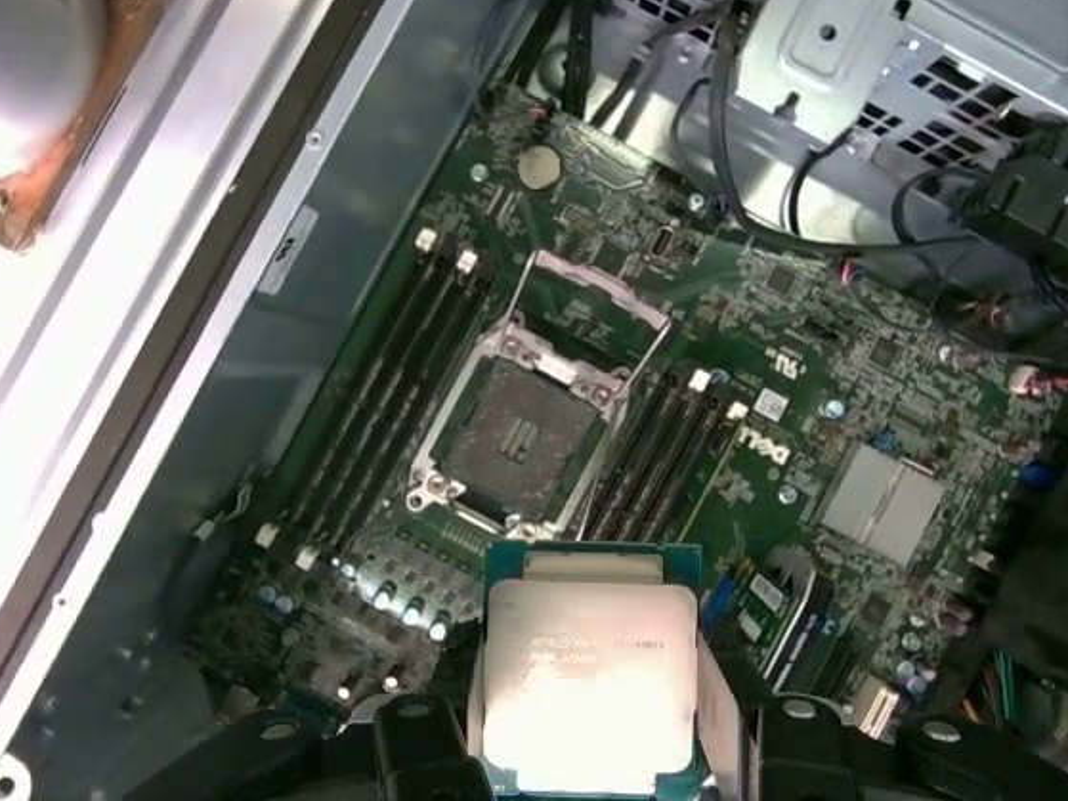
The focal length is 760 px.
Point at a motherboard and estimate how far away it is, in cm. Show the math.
Pixel: (577, 360)
Opposite edges: (334, 367), (933, 677)
Span in the image = √((933 − 334)² + (677 − 367)²) = 674 px
Physical span ≈ 30.5 cm
Depth = focal length × physical span ÷ span in the image = 760 × 30.5 ÷ 674 = 34.4 cm
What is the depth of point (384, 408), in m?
0.344
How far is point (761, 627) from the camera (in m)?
0.289
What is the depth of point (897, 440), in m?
0.348
